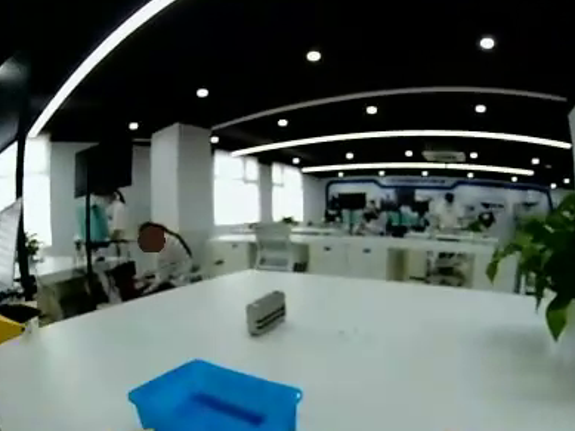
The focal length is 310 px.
Q: Looking at this photo, would you say the container near [215, 416] is nearer to the camera than the surface at [201, 205]?
A: yes
Q: Who is nearer to the camera, the surface at [219, 254] or the surface at [529, 400]?
A: surface at [529, 400]
Q: For this image, determine the depth of the surface at [155, 160]. (in cm) Leave out the unit.
A: 433
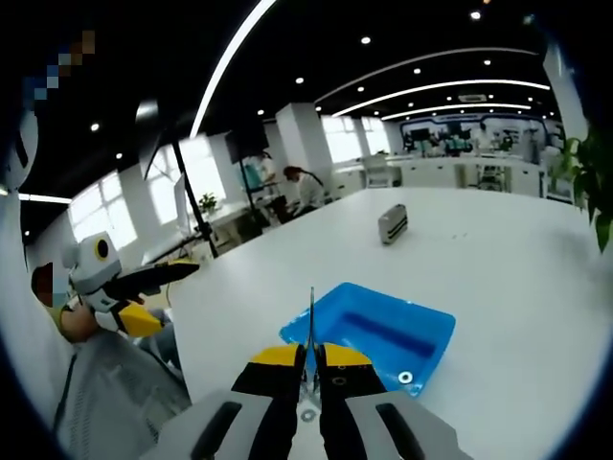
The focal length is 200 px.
Q: Looking at this photo, would you say the surface at [422, 130] is nearer to the camera than the washer near [404, 379]?
A: no
Q: Who is nearer to the camera, the surface at [306, 204] or the surface at [292, 241]?
A: surface at [292, 241]
Q: For this image, determine the depth of the surface at [289, 272]. (in cm) Leave out the unit.
A: 47
